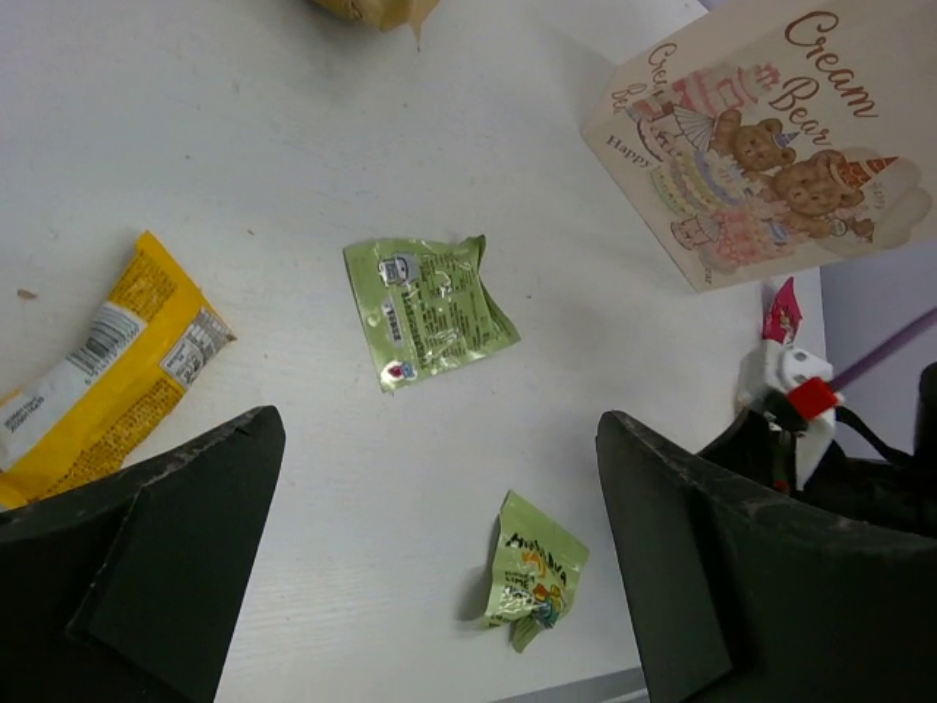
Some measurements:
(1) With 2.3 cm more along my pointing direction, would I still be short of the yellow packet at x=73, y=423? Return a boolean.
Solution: True
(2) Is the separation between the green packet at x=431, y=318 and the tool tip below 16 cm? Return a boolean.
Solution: False
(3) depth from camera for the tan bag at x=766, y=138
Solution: 42.5 cm.
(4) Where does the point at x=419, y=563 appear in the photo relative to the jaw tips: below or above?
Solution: Below.
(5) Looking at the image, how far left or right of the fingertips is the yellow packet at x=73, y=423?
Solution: 14.7 cm left.
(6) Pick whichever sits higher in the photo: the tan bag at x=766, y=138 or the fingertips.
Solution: The tan bag at x=766, y=138.
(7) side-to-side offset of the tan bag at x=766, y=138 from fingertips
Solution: 23.4 cm right.
